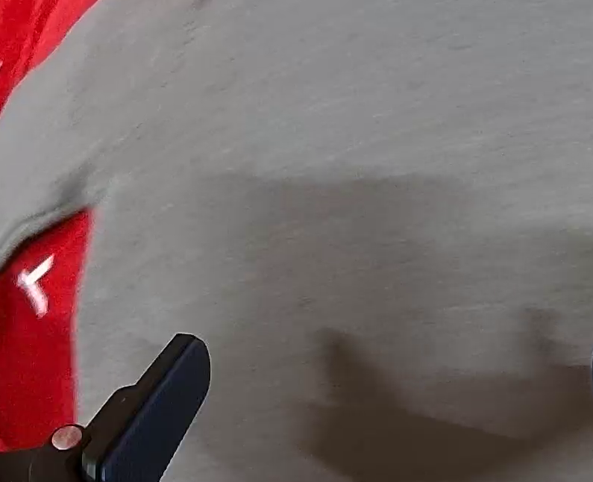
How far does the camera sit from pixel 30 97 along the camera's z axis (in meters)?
0.247

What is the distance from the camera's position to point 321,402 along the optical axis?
160 millimetres

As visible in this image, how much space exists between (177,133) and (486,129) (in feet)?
0.422

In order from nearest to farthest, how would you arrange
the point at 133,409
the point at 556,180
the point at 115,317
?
the point at 133,409 < the point at 556,180 < the point at 115,317

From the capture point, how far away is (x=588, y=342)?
0.127 metres

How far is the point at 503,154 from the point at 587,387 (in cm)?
8.7

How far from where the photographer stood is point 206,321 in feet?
0.589

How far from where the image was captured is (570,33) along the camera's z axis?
0.142 m

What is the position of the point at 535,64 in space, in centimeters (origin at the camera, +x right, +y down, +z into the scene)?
(8.8, -6.7, 14.7)

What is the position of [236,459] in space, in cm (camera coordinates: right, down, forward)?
(-2.8, 8.7, 17.1)

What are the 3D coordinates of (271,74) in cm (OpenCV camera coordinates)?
(-1.2, -6.9, 18.5)

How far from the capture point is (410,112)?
0.162 meters

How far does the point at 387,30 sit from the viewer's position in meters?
0.170

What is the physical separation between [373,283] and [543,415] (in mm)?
75

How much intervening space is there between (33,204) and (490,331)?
227 millimetres

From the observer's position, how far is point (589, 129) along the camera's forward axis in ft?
0.448

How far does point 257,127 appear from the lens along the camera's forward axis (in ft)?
0.600

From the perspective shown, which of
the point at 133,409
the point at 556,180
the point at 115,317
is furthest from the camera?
the point at 115,317

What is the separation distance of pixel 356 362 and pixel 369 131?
0.276 ft

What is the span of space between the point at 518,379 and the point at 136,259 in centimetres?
15.9

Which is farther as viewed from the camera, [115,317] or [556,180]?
[115,317]

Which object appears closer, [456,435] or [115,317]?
[456,435]
